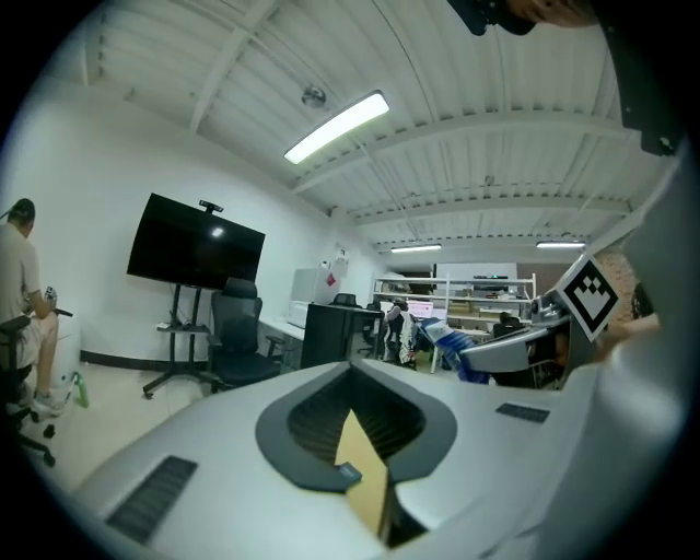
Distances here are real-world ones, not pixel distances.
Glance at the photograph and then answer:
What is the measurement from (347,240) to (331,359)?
4535 mm

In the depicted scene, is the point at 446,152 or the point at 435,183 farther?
the point at 435,183

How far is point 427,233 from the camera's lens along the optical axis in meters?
5.97

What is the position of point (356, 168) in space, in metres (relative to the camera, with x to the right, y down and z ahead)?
(0.065, -2.438, 3.325)

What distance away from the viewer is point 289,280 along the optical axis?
12.634ft

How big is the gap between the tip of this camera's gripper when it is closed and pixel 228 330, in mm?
2436

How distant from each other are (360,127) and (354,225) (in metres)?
3.61

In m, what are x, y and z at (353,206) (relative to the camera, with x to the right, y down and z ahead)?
(0.023, -2.244, 4.944)

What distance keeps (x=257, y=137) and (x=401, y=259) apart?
7016 millimetres

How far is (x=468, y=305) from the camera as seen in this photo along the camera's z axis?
5.09 m

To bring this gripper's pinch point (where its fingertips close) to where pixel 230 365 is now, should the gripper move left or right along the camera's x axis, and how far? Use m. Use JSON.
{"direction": "left", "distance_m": 1.328}

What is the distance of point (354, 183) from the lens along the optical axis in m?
3.84

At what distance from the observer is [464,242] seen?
5.66m

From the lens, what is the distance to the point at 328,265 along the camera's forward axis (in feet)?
13.00

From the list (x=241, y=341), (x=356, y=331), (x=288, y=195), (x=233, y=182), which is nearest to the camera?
(x=356, y=331)

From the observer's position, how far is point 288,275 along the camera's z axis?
12.552 ft

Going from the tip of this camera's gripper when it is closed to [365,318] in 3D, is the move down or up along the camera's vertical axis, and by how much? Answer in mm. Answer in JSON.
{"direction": "down", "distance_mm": 307}

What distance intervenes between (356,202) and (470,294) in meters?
5.18

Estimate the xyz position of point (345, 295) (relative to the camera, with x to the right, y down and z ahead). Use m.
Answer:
(-0.169, 0.380, 3.480)

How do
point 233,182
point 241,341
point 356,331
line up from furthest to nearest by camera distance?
point 233,182, point 241,341, point 356,331

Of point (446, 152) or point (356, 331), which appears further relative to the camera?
point (446, 152)

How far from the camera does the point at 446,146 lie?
7.325ft

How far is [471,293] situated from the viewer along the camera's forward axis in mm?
5391

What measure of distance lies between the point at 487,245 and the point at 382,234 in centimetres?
413.5

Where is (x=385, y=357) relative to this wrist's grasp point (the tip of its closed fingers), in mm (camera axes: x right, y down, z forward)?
(946, 2283, 4460)

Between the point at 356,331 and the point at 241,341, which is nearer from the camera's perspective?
the point at 356,331

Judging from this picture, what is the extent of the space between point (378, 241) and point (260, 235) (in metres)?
5.72
